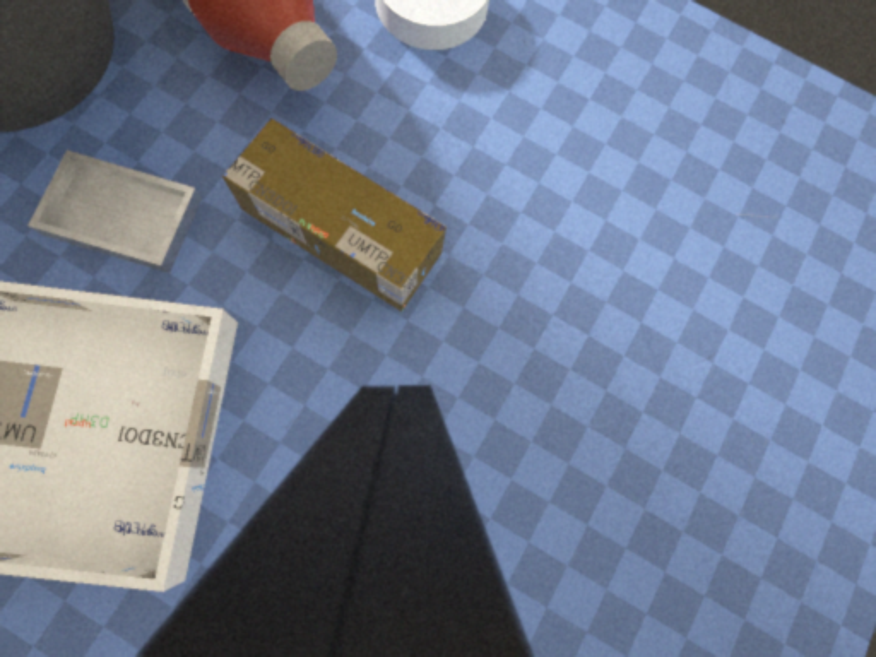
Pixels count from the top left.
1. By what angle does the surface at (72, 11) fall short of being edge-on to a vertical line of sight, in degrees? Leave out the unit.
7
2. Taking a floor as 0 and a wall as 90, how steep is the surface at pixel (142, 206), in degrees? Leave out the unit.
0
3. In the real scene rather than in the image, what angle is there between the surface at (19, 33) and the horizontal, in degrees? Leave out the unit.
85
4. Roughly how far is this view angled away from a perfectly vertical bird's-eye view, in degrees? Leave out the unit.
14
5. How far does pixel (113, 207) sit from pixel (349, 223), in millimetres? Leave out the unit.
127
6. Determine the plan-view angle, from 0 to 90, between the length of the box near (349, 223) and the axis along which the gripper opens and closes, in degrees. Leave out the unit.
33
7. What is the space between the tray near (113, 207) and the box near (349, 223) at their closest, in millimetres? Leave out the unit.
21
